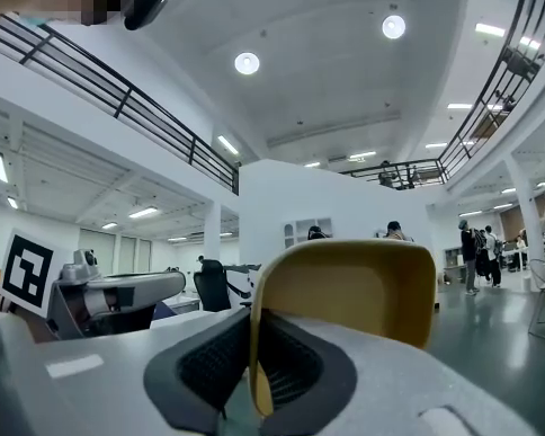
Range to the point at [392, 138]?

589 cm.

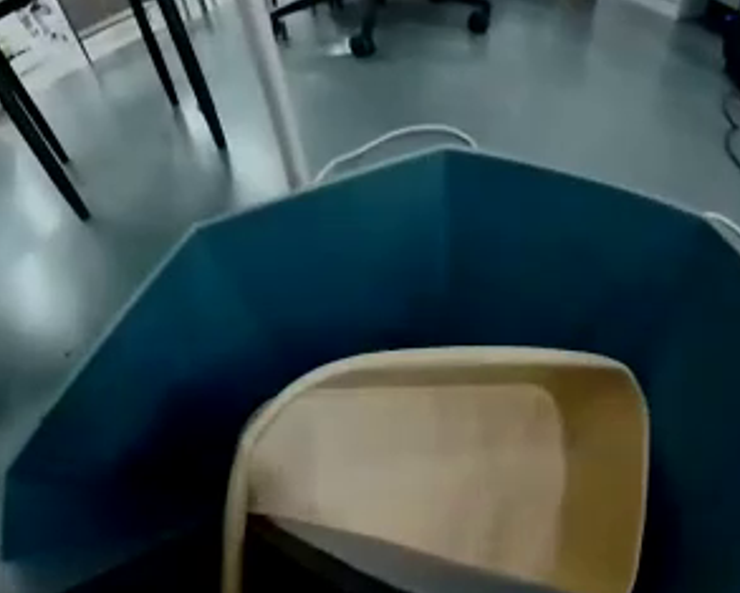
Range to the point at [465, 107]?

74 cm.

